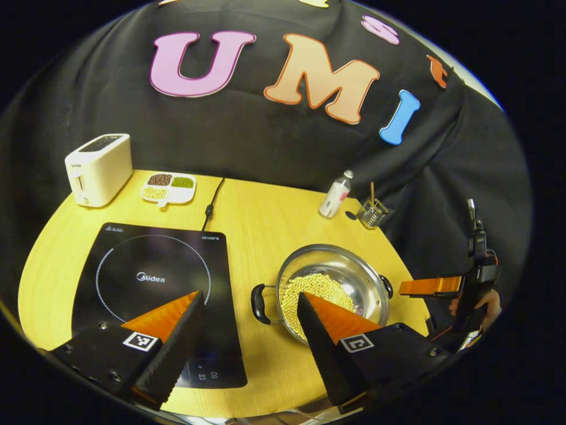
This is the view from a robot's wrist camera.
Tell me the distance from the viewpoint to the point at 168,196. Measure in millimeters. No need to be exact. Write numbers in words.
Four hundred forty-five millimetres.
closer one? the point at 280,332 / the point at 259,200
The point at 280,332.
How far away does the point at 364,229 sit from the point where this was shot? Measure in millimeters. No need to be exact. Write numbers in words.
Six hundred eighty-two millimetres.
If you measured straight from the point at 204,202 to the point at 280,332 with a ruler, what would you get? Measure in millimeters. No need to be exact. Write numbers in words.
Four hundred sixteen millimetres.
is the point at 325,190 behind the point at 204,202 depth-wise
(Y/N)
Y.
